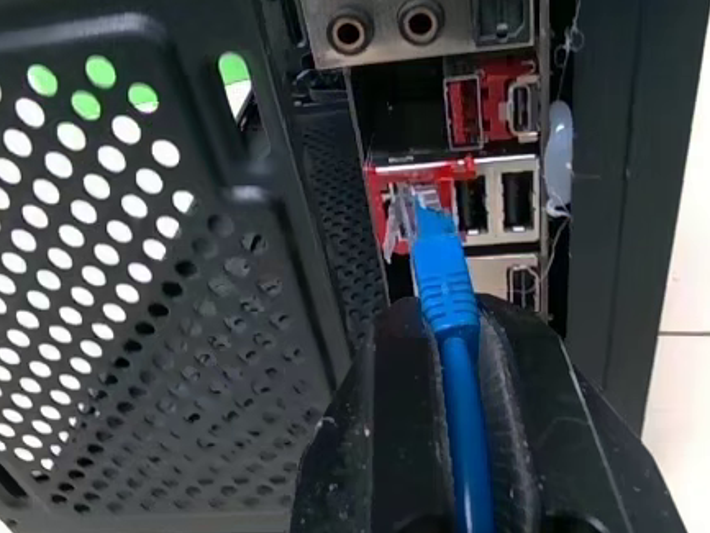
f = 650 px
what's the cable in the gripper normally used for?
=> connecting a computer to a wired network
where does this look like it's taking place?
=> it's at the back of a black computer case, next to its row of ports.
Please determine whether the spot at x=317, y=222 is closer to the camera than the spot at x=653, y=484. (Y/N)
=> N.
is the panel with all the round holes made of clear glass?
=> no, it's black and opaque
